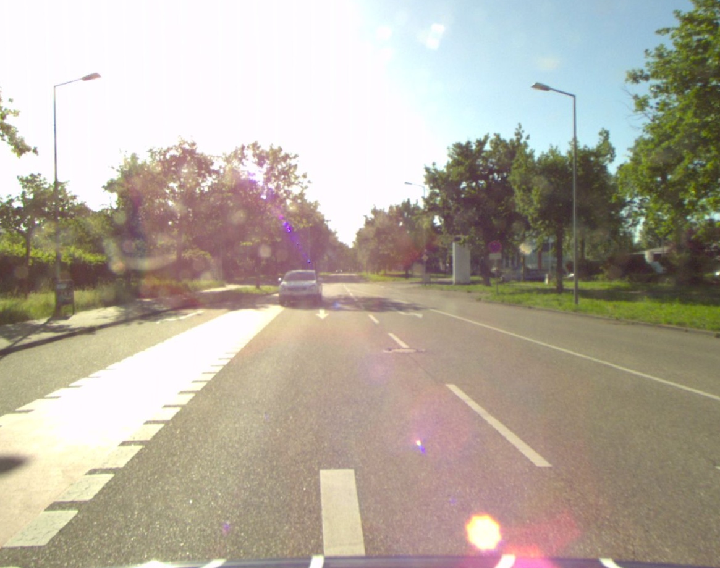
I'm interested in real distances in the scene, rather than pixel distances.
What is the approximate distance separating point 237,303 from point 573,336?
1871 centimetres

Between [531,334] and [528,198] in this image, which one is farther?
[528,198]

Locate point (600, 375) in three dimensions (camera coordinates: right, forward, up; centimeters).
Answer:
(370, 914, -143)

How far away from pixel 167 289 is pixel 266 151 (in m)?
12.8

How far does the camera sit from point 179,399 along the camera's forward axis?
7.39 metres

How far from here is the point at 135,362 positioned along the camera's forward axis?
1056 cm

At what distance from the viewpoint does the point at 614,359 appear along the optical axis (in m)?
10.9

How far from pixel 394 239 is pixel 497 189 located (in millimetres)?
36431

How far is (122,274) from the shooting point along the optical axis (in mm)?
39004

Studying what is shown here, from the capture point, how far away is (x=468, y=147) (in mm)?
39027

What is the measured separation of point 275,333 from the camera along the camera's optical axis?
14953 millimetres

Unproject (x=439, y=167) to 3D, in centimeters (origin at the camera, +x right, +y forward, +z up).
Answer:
(535, 3977, 816)

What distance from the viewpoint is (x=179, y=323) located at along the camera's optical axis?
18350 millimetres

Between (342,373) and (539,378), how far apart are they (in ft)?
9.82

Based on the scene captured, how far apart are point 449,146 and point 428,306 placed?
17.3 metres

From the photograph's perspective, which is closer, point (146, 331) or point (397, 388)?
point (397, 388)

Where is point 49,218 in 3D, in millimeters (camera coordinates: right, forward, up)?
(-12017, 20738, 2536)

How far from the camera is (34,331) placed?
596 inches

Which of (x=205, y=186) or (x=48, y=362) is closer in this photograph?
(x=48, y=362)

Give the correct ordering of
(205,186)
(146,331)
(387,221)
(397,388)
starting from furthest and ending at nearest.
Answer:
(387,221) > (205,186) > (146,331) > (397,388)

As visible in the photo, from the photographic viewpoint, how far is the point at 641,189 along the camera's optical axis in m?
17.3

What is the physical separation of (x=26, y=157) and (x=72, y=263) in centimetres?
1851

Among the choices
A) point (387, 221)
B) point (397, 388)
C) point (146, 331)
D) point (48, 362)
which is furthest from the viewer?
point (387, 221)
